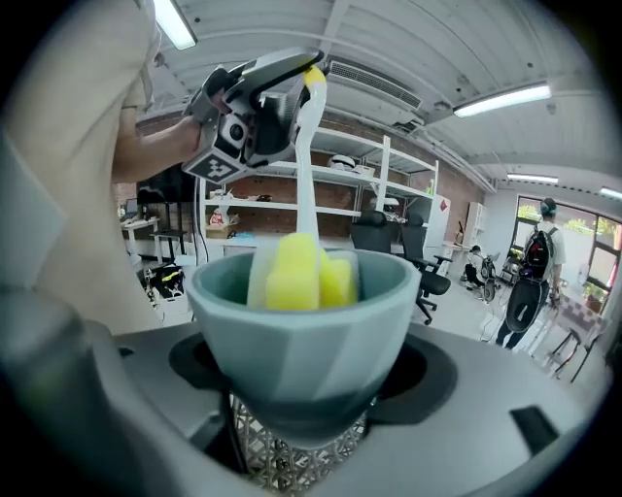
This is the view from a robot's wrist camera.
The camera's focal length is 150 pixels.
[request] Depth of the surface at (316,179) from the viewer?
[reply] About 1.999 metres
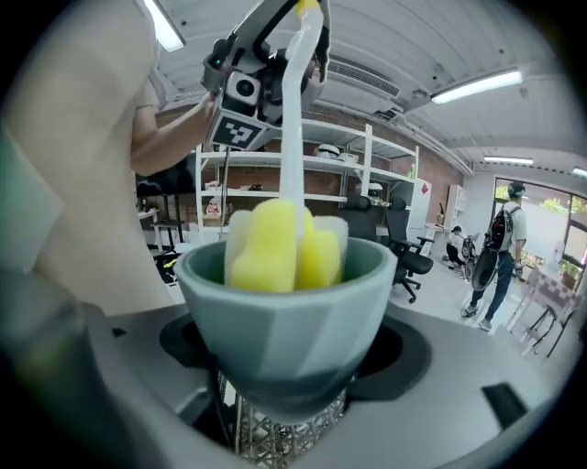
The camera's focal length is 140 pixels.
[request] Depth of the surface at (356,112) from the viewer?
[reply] About 1.724 metres
